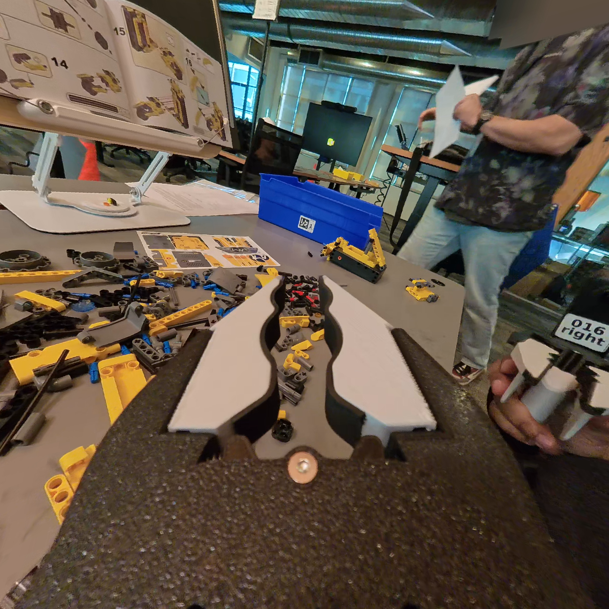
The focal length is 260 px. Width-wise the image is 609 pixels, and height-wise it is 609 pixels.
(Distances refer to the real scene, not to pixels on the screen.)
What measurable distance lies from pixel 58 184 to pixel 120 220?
19.5cm

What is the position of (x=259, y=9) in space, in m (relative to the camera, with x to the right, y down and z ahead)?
(-0.322, -2.127, 1.843)

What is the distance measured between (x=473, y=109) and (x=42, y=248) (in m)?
1.315

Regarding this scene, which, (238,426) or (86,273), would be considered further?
(86,273)

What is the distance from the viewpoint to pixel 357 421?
0.068 m

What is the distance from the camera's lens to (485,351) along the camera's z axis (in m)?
1.475

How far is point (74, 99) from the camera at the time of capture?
276 millimetres

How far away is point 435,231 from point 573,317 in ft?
3.719

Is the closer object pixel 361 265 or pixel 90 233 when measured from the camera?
pixel 90 233

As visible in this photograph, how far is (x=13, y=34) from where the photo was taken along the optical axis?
0.778 feet

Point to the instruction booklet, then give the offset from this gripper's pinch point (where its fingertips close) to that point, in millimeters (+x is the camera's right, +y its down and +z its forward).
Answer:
(108,62), offset (-229, -269, 146)

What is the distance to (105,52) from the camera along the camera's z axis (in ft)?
0.966

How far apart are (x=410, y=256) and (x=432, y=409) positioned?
1453mm

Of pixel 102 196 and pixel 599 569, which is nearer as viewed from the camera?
pixel 599 569

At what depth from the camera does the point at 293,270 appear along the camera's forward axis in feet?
1.448

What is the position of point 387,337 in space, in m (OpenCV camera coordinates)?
(0.030, 0.012, 0.092)

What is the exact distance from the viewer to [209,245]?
17.01 inches

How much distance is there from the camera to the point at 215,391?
7.2 centimetres
